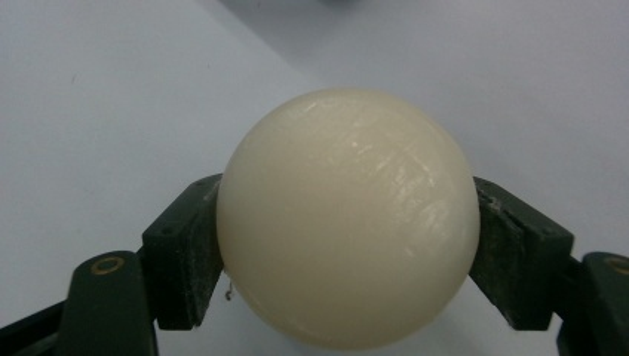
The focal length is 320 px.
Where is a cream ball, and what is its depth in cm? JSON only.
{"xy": [347, 223], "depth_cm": 7.2}
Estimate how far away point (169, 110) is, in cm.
15.6
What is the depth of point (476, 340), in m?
0.13
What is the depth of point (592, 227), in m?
0.13
